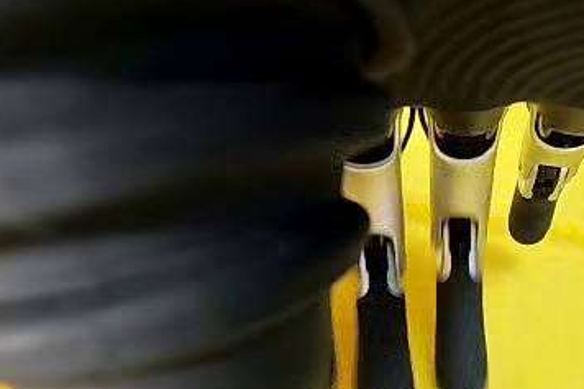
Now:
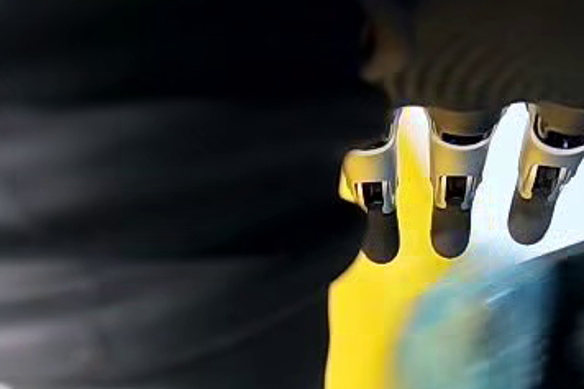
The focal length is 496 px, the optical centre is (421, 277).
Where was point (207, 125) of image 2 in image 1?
on the gripper
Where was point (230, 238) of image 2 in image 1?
on the gripper
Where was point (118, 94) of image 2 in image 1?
on the gripper
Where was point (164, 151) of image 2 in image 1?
on the gripper
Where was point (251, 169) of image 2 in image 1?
on the gripper
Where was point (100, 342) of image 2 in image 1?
on the gripper
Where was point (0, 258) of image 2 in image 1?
on the gripper
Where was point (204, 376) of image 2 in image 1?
on the gripper
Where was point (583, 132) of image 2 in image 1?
on the gripper
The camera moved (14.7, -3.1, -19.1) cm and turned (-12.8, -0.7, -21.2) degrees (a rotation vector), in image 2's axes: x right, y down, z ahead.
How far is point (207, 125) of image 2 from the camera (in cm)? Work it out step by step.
Match in image 1: it moves with the camera, so can't triangulate
Depth by eye ≈ 4.9 cm
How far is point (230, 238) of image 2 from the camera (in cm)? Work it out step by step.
Match in image 1: it moves with the camera, so can't triangulate
Depth by eye ≈ 5.5 cm
